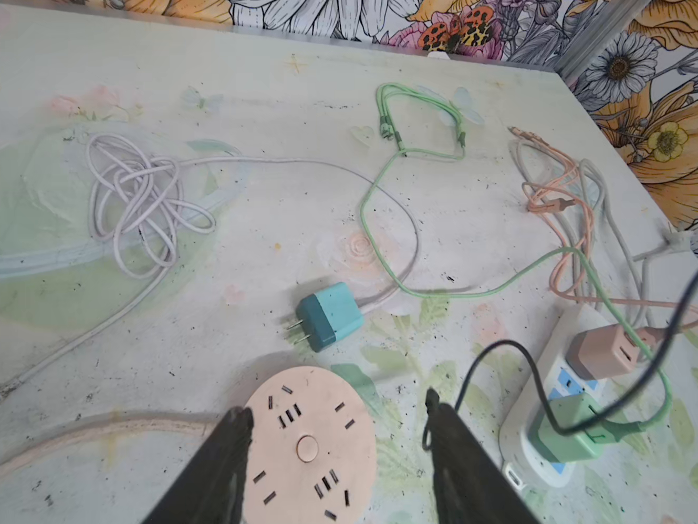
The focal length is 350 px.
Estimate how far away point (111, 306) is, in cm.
27.1
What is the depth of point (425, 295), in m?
0.36
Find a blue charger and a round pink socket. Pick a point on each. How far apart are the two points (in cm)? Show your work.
Blue charger: at (329, 316), depth ≈ 29.1 cm
Round pink socket: at (310, 456), depth ≈ 23.7 cm
Offset in the image plane ≈ 7.6 cm
Depth offset = 29.1 − 23.7 = 5.4 cm
Distance = √(offset in the image plane² + depth offset²) = √(7.6² + 5.4²) = 9.3 cm
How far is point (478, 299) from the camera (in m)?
0.38
